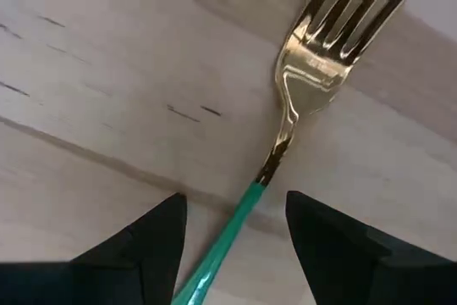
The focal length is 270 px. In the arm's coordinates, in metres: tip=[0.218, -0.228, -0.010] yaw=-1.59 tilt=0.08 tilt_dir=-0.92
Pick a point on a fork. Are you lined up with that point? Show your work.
Fork: at (321, 53)
Going straight down, the gripper lands at: (235, 200)
Offset right in the picture ≈ 0.026 m
Offset up in the picture ≈ 0.056 m
Picture right, in the arm's axes = (cos(yaw), sin(yaw)) = (cos(-1.59), sin(-1.59)) = (-0.019, -1.000)
Picture up, in the arm's axes = (-sin(yaw), cos(yaw)) = (1.000, -0.019)
Move = offset right × picture right + offset up × picture up = 0.026 × (-0.019, -1.000) + 0.056 × (1.000, -0.019) = (0.056, -0.027) m
Goal = tip + move = (0.218, -0.228) + (0.056, -0.027) = (0.274, -0.255) m
Length of the move = √(0.056² + (-0.027)²) = 0.062 m
Lined up (within 0.02 m)? 0.062 ≥ 0.02, so no
